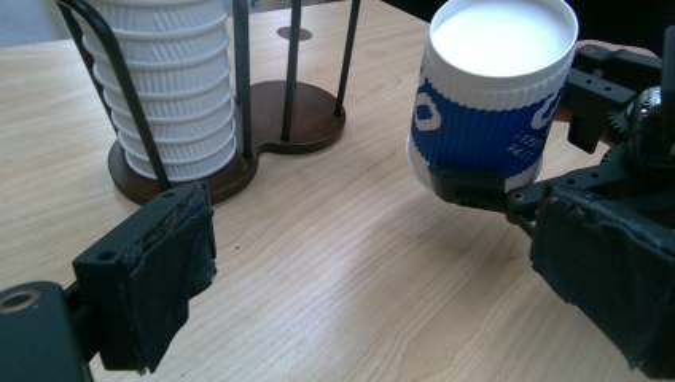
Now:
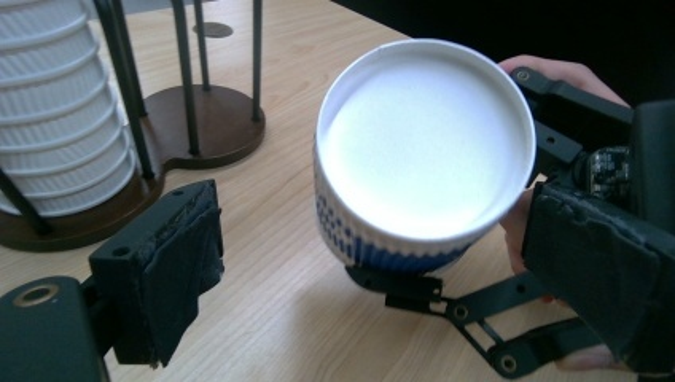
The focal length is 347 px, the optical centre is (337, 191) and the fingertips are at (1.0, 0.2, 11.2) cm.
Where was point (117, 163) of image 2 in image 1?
[226, 141]
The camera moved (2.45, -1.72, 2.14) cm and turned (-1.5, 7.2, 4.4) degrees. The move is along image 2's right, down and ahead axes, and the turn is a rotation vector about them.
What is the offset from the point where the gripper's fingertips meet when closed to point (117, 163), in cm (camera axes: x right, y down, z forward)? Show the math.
In image 1: (226, 141)
Lens distortion: small
Corrected for the turn = (226, 141) rotated by (1.5, -7.2, -4.4) degrees = (171, 140)
Shift in x = 171 − 117 = 54 px
Pixels from centre = 171 − 337 = -166 px
Depth = (focal length × move right − pixels from centre × move ahead) ÷ shift = (347 × 2.45 − (-166) × 2.14) ÷ 54 = (850.15 − (-355.24)) ÷ 54 = 1205.39 ÷ 54 = 22.3 cm
Right of the camera ≈ -14.4 cm
Down from the camera ≈ -1.8 cm
From the fingertips = (right, down, depth) − fingertips = (-14.4, -1.8, 22.3) − (1.0, 0.2, 11.2) = (-15.4, -2.0, 11.1) cm
Is that point where the fingertips would close? no
